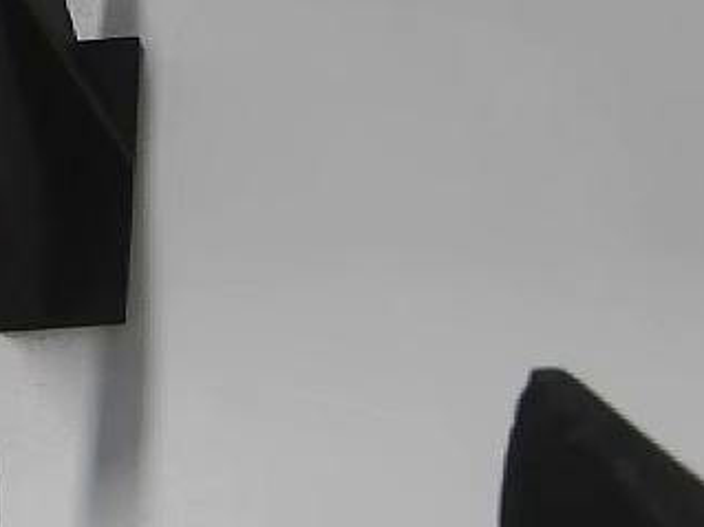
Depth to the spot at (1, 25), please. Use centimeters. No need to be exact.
about 37 cm
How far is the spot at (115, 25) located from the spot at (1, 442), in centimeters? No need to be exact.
about 22 cm
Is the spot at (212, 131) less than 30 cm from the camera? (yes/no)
no
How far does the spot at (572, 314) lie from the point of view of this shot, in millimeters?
about 412 mm
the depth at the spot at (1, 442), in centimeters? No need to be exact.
about 38 cm
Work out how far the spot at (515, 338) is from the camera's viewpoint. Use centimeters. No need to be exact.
about 41 cm
